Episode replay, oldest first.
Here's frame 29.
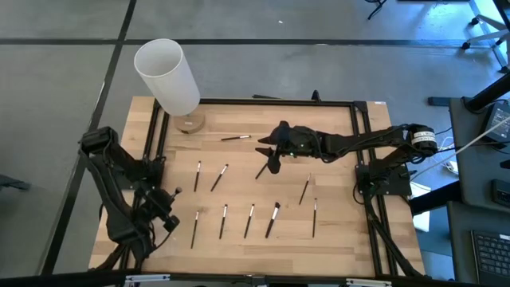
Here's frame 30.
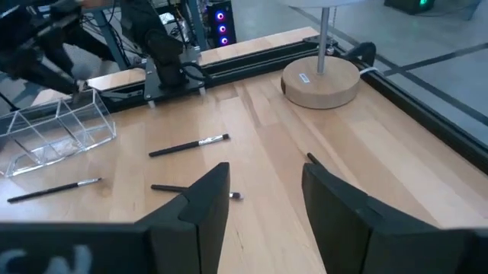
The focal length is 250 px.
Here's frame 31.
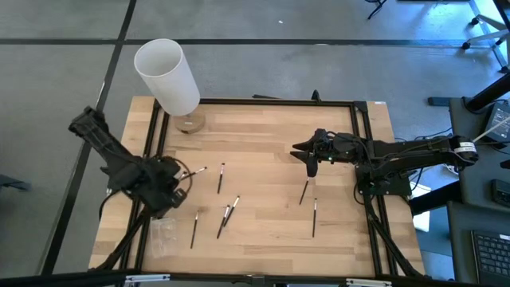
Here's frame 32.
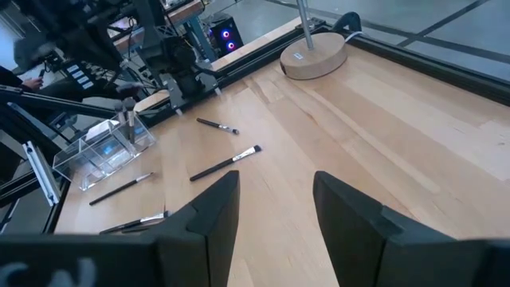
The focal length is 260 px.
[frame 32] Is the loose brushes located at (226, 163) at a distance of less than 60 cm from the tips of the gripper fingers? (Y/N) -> Y
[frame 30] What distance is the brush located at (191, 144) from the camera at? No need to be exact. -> 41 cm
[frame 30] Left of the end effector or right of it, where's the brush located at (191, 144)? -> left
